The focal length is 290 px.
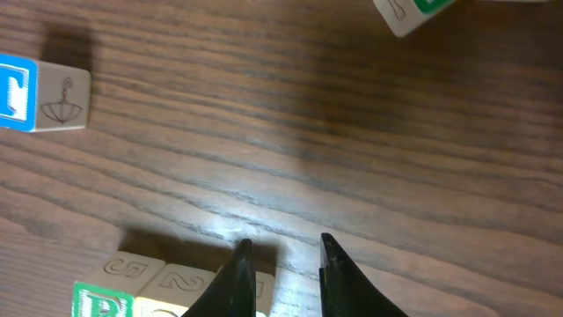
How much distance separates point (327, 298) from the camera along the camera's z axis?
0.081 metres

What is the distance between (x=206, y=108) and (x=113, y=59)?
0.178ft

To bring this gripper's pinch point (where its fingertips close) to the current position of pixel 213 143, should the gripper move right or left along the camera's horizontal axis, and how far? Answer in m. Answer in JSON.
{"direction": "left", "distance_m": 0.033}

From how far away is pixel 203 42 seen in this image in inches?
5.42

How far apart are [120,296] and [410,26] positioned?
0.560 feet

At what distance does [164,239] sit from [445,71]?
16.4 cm

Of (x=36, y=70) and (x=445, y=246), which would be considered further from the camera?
(x=445, y=246)

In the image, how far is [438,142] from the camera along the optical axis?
13.4 cm

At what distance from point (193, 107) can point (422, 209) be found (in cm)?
12.4

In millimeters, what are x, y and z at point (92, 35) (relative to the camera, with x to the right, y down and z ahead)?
(-94, -61, 143)

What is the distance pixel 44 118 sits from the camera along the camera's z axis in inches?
4.90

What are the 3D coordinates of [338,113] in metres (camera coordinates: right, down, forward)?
(0.028, -0.021, 0.136)

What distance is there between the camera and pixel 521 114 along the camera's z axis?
128mm

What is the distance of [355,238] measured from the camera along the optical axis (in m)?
0.145

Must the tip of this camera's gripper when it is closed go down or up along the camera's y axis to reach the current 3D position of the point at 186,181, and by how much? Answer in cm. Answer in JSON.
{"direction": "up", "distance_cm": 2.2}

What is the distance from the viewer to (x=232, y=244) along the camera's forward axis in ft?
0.499

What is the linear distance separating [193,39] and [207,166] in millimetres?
63

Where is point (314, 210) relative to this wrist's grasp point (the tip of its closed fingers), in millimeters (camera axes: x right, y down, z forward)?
(18, -8, 50)

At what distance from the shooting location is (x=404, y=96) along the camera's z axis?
132 millimetres

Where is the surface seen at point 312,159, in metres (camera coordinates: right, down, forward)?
(0.017, 0.001, 0.141)

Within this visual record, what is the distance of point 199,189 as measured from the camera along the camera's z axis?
14.9 cm

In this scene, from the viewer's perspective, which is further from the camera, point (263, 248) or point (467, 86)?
point (263, 248)

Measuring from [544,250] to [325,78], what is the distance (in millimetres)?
134

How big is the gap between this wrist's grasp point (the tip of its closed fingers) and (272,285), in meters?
0.062
